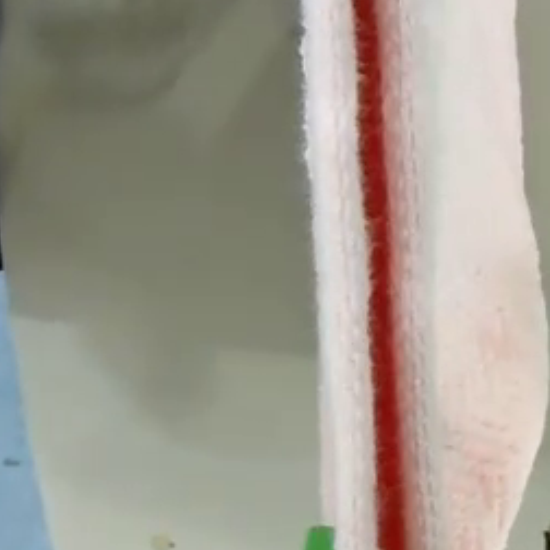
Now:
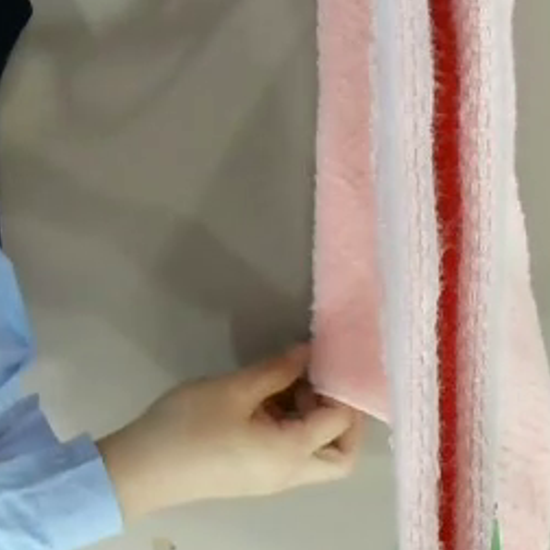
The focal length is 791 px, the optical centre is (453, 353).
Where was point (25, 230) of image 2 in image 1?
[25, 225]
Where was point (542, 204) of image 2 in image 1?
[542, 201]
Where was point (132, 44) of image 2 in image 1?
[133, 40]
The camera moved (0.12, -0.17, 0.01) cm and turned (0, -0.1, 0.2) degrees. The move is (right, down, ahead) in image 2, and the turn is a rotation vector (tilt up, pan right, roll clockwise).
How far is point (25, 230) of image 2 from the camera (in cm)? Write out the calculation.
Same point in image 1: (25, 225)
Lens distortion: too large to triangulate
Estimated depth ≈ 50.6 cm
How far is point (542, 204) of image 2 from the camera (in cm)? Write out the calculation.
Same point in image 1: (542, 201)
Lens distortion: small
Without the rotation = (542, 201) rotated by (0, 0.1, -0.2) degrees = (543, 201)
Shift in y = 201 - 204 = -3 px, too small to triangulate
Estimated depth ≈ 48.6 cm
